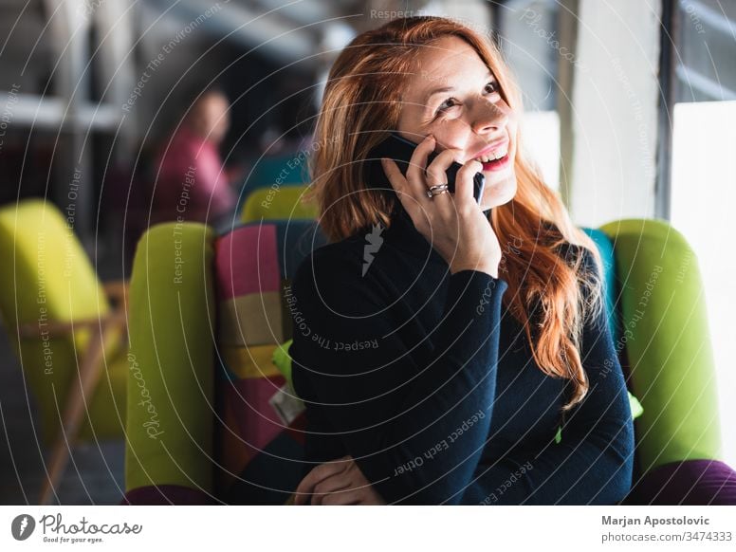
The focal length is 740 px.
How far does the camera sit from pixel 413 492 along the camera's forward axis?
0.72 meters

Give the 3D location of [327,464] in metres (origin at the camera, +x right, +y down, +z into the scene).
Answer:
(-0.04, 0.20, 0.78)

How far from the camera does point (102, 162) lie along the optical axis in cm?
497

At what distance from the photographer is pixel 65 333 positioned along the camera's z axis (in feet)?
5.28

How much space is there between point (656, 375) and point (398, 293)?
0.34m

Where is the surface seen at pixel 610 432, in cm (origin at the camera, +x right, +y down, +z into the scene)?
(26, 17, 78)

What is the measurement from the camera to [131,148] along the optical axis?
4817mm

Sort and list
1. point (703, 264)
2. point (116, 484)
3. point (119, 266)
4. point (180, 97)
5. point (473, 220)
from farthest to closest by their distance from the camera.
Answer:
point (180, 97) > point (119, 266) > point (116, 484) > point (703, 264) > point (473, 220)

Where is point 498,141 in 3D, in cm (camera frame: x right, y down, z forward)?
(13, -14, 76)

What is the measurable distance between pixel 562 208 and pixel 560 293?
0.10 metres

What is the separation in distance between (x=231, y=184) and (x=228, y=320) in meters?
2.47

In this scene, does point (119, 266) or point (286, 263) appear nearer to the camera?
point (286, 263)

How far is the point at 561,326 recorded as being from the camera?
784mm

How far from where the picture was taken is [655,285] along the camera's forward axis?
0.89 m

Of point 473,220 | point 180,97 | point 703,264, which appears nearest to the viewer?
point 473,220

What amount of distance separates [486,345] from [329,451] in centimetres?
22

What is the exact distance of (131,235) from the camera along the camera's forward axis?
2774 mm

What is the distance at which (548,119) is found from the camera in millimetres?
870

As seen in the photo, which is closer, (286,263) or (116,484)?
(286,263)

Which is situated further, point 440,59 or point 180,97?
point 180,97

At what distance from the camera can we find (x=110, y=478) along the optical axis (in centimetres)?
198

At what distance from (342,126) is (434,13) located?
6.3 inches

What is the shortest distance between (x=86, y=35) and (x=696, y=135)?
4.96 meters
